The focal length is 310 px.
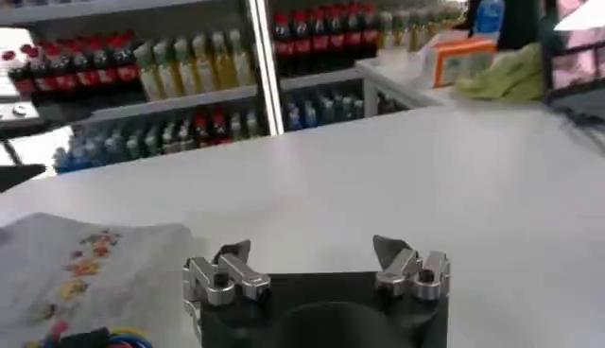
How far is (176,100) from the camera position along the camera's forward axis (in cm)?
122.1

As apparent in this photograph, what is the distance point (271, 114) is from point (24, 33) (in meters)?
1.152

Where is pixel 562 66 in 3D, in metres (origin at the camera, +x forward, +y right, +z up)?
(0.575, 0.477, 0.210)

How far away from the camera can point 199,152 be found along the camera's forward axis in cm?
56.3

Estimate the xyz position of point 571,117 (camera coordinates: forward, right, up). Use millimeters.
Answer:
(515, 442, 103)

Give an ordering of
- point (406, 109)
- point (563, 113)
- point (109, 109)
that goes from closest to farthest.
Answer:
point (563, 113), point (109, 109), point (406, 109)

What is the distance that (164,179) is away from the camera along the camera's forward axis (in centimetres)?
48.9

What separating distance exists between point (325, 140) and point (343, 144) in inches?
1.41

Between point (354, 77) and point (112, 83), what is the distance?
950 millimetres

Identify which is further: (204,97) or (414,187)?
(204,97)

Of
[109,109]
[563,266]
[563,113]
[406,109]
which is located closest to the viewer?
[563,266]

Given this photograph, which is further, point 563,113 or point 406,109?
point 406,109

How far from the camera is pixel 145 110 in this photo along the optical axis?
122.0 cm

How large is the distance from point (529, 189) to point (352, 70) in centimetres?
103.1

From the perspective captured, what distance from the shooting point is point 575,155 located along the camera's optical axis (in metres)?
0.431

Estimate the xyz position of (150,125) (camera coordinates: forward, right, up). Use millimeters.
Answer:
(1440, -720, 251)

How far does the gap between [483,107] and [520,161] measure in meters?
0.236

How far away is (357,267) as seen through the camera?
0.297 m

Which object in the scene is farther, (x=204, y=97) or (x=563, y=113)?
(x=204, y=97)

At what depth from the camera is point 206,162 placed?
525 mm

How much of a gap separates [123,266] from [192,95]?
1.032 m

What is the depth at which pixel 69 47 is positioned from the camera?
1.142 metres

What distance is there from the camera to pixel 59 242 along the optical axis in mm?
357
